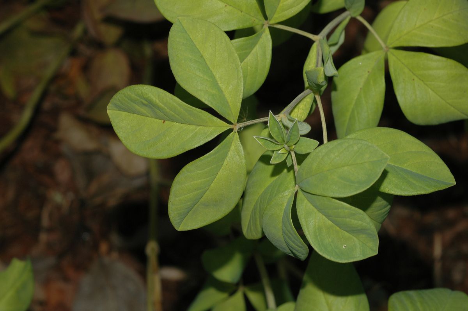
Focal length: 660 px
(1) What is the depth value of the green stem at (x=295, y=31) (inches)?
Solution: ~11.7 in
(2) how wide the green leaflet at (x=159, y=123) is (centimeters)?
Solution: ~2.8 cm
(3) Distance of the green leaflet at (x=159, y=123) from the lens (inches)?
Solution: ~10.9 in
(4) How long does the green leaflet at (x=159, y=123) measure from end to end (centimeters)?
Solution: ~4.9 cm
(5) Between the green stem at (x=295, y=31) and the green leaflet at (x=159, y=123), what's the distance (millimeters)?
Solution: ~75 mm
